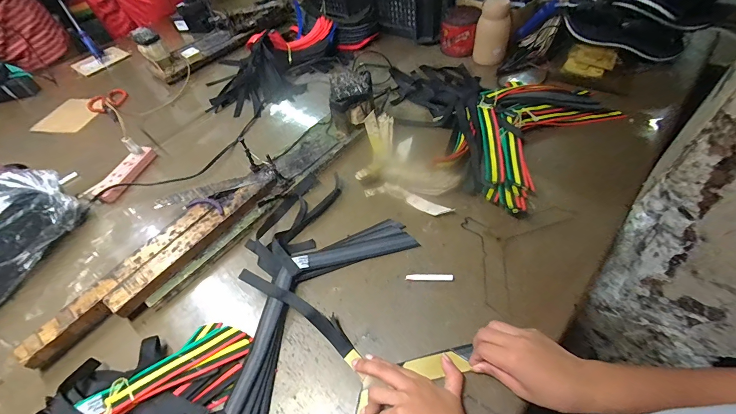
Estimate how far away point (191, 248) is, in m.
0.547
